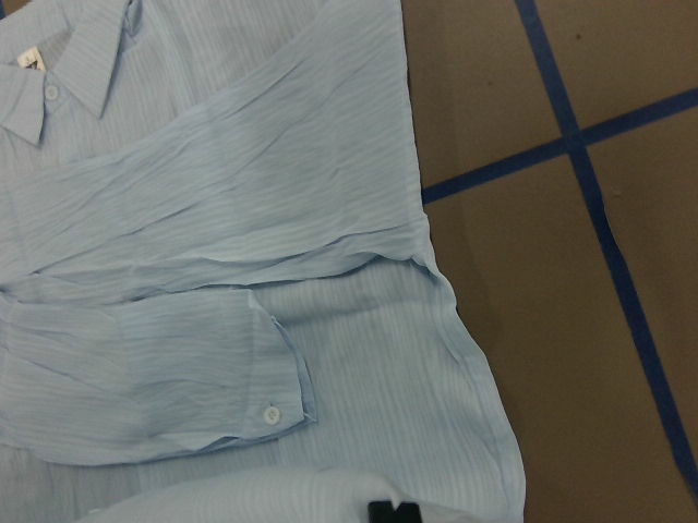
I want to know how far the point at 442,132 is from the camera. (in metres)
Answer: 0.321 m
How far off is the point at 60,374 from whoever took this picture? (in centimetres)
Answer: 42.0 cm
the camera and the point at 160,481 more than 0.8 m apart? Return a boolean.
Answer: false
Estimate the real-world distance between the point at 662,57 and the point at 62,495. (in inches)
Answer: 21.3 in
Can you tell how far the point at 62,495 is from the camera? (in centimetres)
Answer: 42.4 cm
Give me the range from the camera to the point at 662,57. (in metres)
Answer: 0.281 m
